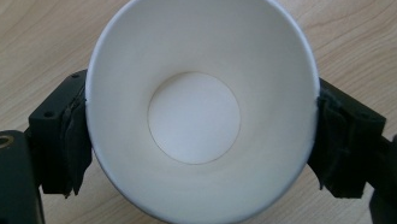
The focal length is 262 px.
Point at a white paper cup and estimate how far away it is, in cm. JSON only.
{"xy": [196, 112], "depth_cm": 14.7}
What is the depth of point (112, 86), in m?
0.093
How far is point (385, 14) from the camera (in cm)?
16.6
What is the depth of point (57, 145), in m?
0.071
